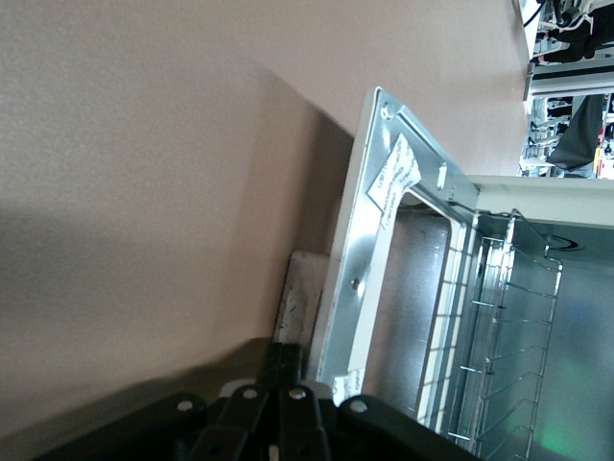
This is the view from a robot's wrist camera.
[request] I'd like the distance from the camera to the pale bar handle seen at [297, 292].
[reply] 6.4 inches
[request] I'd like the distance from the camera to the surface at [484, 115].
[reply] 16.8 inches
[request] I'd like the distance from the camera to the surface at [11, 156].
[reply] 3.4 inches
[request] I'd like the distance from the camera to the surface at [372, 107].
[reply] 5.9 inches
[request] I'd like the distance from the camera to the surface at [461, 150].
[reply] 14.6 inches
[request] I'd like the distance from the camera to the surface at [431, 343].
[reply] 9.5 inches
